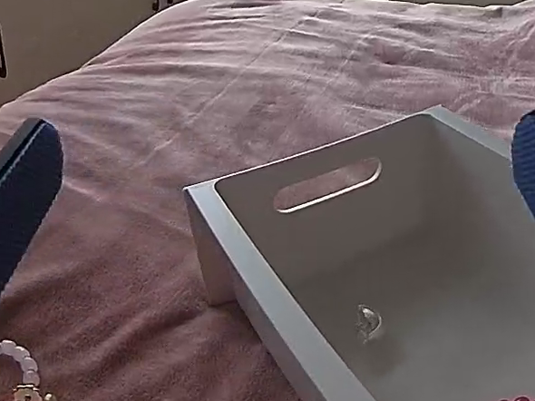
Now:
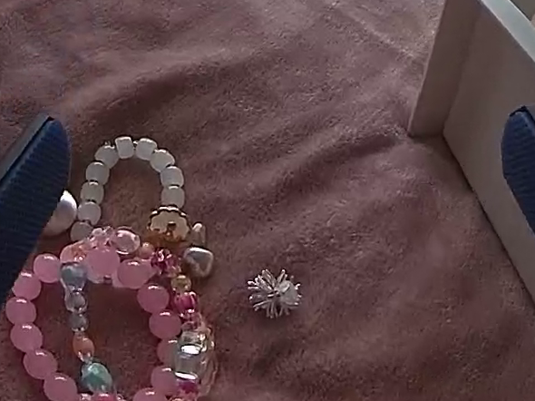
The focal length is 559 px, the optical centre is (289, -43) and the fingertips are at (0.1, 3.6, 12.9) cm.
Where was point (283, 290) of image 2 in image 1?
out of view
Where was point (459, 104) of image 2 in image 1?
[229, 282]
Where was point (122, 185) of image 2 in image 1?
out of view
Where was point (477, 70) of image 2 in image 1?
[220, 262]
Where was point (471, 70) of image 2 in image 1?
[219, 261]
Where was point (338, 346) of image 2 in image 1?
out of view
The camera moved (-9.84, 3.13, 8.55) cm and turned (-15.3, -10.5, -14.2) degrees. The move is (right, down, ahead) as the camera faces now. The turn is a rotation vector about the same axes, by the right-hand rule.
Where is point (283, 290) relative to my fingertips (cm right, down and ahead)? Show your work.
Same point in image 1: out of view, so can't triangulate
Estimated depth ≈ 18.3 cm
Right of the camera ≈ -0.2 cm
Down from the camera ≈ 12.5 cm
From the fingertips = (right, down, depth) − fingertips = (-0.2, 12.5, 18.3) − (0.1, 3.6, 12.9) = (-0.3, 8.9, 5.4) cm
Between the fingers? no
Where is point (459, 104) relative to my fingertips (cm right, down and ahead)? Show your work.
Same point in image 1: (229, 282)
Lens distortion: too large to triangulate
Estimated depth ≈ 26.5 cm
Right of the camera ≈ 8.6 cm
Down from the camera ≈ 7.4 cm
From the fingertips = (right, down, depth) − fingertips = (8.6, 7.4, 26.5) − (0.1, 3.6, 12.9) = (8.5, 3.8, 13.6) cm
Between the fingers? no
